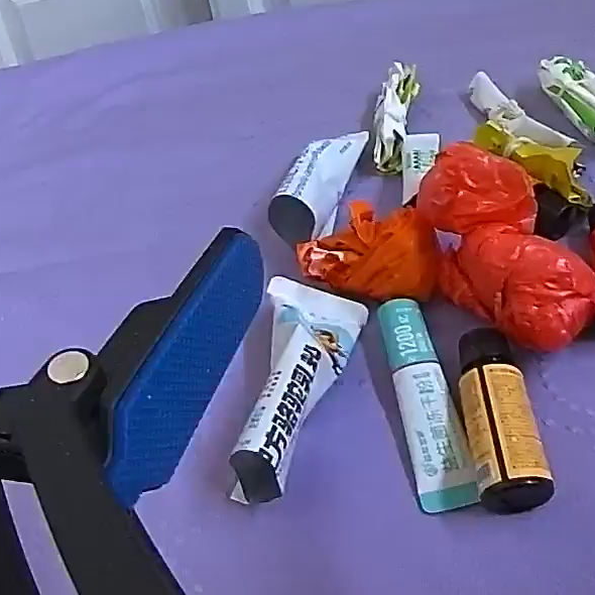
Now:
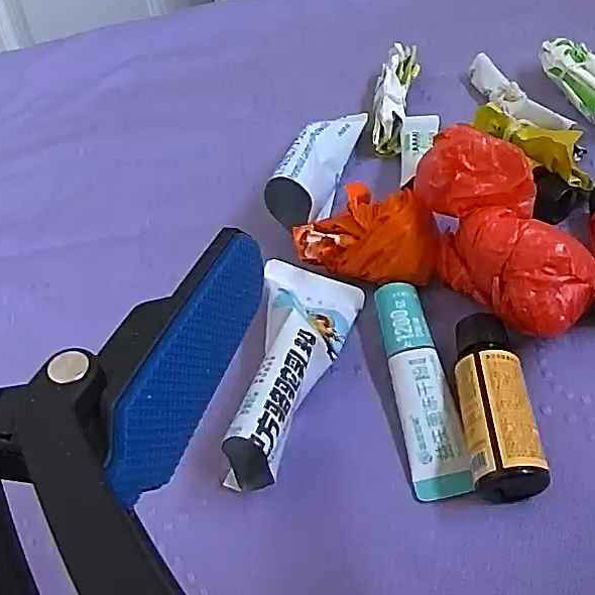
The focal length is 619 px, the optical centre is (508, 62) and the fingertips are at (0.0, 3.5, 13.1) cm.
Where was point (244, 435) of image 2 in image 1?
[252, 448]
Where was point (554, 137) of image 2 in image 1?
[553, 155]
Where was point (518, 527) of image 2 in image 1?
[524, 537]
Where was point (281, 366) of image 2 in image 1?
[288, 381]
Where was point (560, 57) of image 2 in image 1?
[558, 75]
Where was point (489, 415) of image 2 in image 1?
[493, 428]
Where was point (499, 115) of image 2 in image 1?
[499, 133]
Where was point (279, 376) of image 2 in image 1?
[286, 391]
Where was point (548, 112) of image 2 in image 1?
[547, 130]
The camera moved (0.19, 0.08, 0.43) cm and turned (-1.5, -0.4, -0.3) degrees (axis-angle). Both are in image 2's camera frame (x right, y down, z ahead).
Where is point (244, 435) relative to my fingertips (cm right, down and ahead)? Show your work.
In image 1: (252, 448)
Lens distortion: significant, but it mostly cancels in the depth
Corrected for the turn = (252, 448) rotated by (1.5, 0.4, 0.3) degrees = (259, 424)
Disparity in x = 259 - 244 = 15 px
Pixels from centre = 259 - 508 = -249 px
Depth = (focal length * move right - pixels from centre * move ahead) / disparity = (619 * 0.19 - (-249) * 0.43) / 15 = (117.61 - (-107.07)) / 15 = 224.68 / 15 = 15.0 cm
Right of the camera ≈ -8.0 cm
Down from the camera ≈ 11.3 cm
From the fingertips = (right, down, depth) - fingertips = (-8.0, 11.3, 15.0) - (0.0, 3.5, 13.1) = (-8.0, 7.8, 1.9) cm
Is that point where the fingertips would close? no
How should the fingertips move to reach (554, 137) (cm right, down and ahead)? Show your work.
In image 1: (553, 155)
Lens distortion: small
Corrected for the turn = (553, 155) rotated by (1.5, 0.4, 0.3) degrees = (557, 139)
Disparity in x = 557 - 554 = 3 px, too small to triangulate
Depth ≈ 29.2 cm
Right of the camera = (x - centre x) * depth / focal length = (554 - 508) * 29.2 / 619 = 2.2 cm
Down from the camera = (y - centre y) * depth / focal length = (137 - 62) * 29.2 / 619 = 3.5 cm
From the fingertips = (right, down, depth) - fingertips = (2.2, 3.5, 29.2) - (0.0, 3.5, 13.1) = (2.2, 0.0, 16.1) cm
Is that point where the fingertips would close? no
